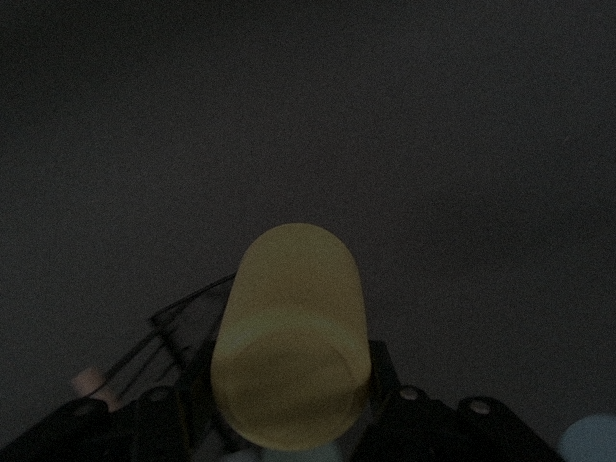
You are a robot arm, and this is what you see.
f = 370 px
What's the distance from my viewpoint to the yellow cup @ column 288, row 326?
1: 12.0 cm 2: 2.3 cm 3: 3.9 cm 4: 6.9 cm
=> 1
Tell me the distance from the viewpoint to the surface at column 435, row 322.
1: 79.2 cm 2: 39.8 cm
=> 2
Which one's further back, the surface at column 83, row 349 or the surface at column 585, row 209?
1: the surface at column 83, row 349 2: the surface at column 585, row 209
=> 1
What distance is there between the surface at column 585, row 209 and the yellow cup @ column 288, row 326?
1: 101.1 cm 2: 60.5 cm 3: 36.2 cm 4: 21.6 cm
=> 3
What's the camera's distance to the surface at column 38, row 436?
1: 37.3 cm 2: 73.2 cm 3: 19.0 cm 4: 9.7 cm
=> 4
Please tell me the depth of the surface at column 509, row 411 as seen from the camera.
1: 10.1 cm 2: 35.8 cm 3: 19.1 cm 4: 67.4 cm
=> 1
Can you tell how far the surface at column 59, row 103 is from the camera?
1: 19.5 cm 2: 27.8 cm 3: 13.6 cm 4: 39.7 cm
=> 4
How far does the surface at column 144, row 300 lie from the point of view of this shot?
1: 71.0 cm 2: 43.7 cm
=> 2
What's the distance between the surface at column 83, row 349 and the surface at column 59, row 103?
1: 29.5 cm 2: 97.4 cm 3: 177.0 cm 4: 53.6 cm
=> 1
